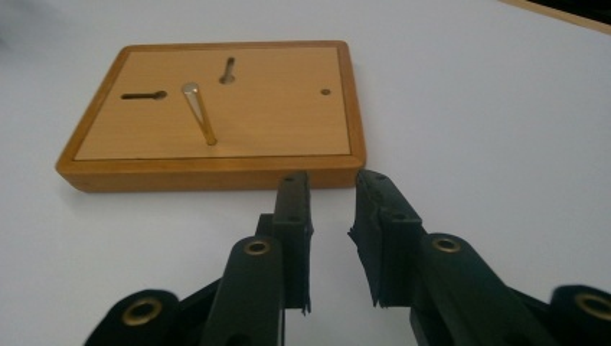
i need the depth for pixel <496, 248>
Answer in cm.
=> Around 16.6cm.
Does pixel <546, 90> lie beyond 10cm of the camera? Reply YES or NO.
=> YES
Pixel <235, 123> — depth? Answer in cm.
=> Estimated at 18.7cm.
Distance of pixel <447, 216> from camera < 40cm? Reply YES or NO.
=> YES
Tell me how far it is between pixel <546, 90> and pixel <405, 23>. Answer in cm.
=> roughly 12.9cm
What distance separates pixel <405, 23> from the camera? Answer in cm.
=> I'd say 28.9cm.
